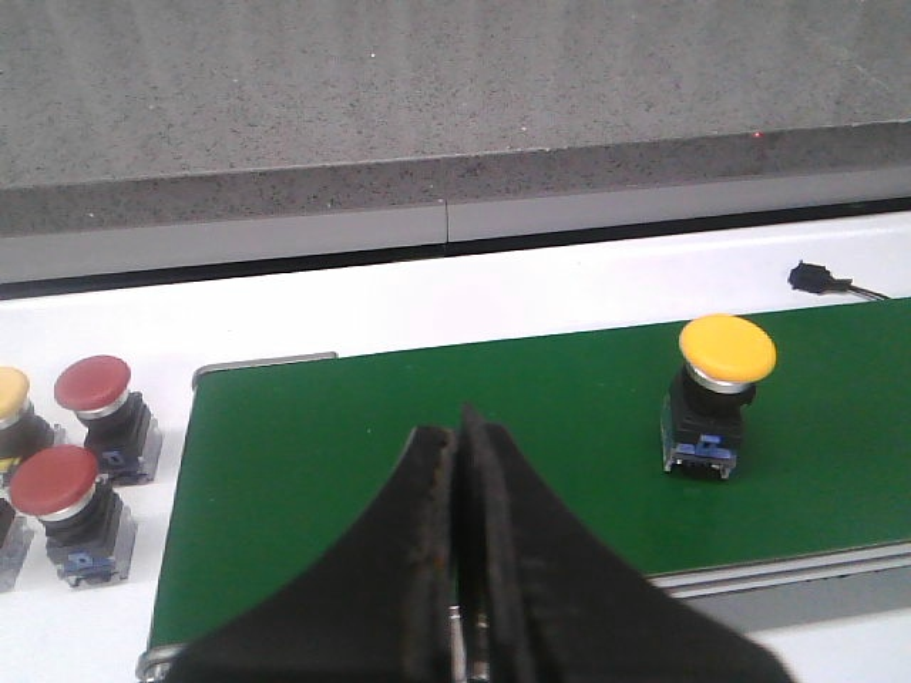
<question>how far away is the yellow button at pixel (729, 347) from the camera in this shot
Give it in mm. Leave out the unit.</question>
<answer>313</answer>
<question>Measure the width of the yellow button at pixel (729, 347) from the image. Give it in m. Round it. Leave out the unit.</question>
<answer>0.04</answer>
